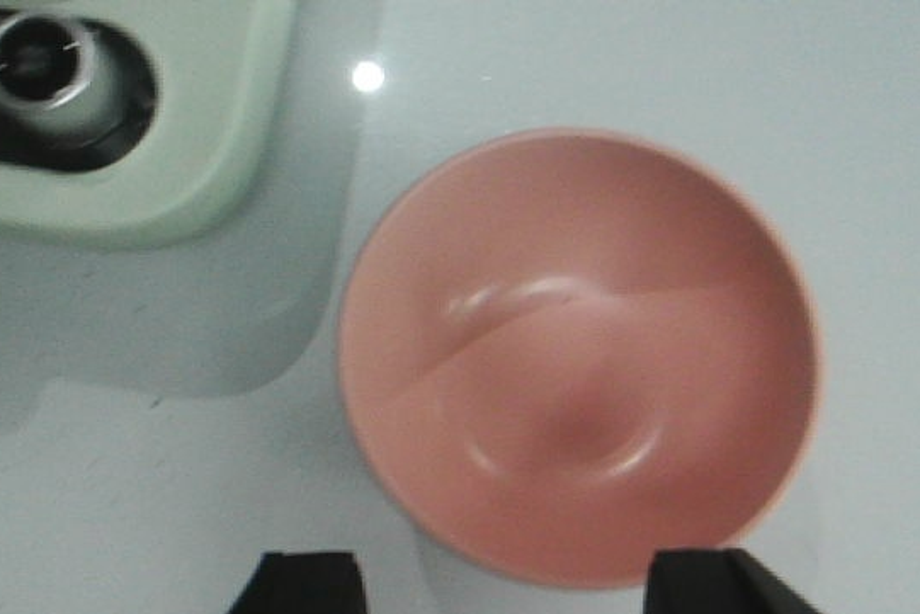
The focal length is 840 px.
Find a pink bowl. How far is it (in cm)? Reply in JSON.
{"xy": [580, 361], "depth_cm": 28.2}
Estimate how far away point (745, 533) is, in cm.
23.3
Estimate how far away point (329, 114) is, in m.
0.317
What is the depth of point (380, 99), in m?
0.318
